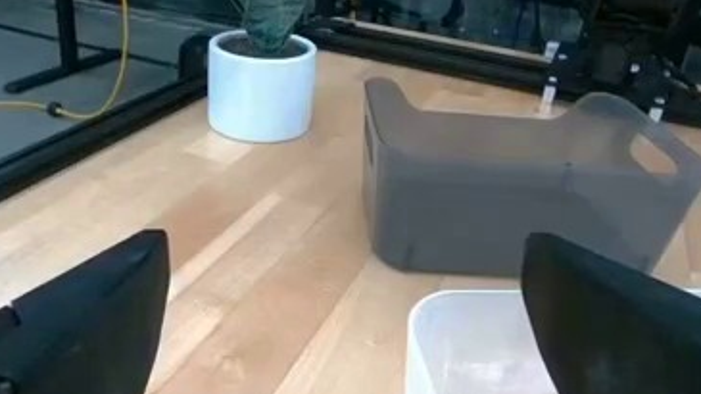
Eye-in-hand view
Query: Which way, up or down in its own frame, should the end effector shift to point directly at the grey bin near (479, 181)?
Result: down
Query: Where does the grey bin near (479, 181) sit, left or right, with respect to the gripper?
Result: right
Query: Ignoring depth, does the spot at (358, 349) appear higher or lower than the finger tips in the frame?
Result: lower
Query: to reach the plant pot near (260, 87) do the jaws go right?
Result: no
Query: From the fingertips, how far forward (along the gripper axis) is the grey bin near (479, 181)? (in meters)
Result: 0.229
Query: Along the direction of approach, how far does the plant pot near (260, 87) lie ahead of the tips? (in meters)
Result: 0.428
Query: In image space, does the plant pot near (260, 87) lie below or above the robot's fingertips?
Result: above
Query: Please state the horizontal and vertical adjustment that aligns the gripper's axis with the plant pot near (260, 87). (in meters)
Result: 0.037 left and 0.069 down
